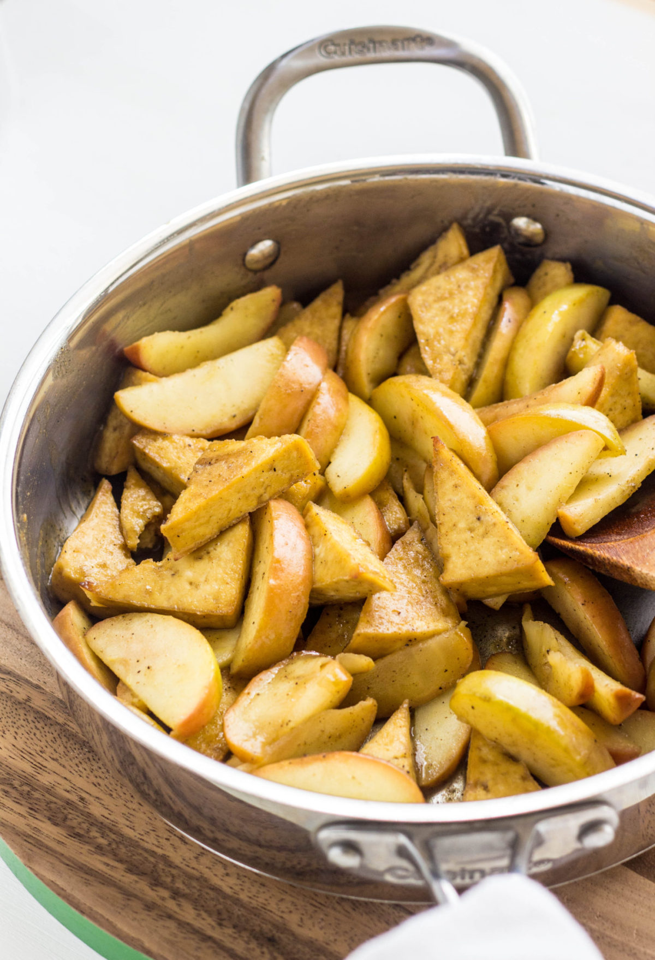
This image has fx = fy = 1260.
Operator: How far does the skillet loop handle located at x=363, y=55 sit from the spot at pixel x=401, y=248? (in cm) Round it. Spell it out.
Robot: eight centimetres
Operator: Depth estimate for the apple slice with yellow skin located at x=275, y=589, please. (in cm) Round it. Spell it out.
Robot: forty-four centimetres
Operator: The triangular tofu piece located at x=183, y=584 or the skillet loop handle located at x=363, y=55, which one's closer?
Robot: the triangular tofu piece
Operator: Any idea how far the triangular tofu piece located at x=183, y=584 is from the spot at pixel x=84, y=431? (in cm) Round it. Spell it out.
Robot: ten centimetres
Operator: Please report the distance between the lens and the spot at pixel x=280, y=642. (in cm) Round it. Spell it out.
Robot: forty-four centimetres
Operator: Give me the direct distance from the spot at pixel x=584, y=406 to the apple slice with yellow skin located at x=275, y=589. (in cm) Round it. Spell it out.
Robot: fourteen centimetres
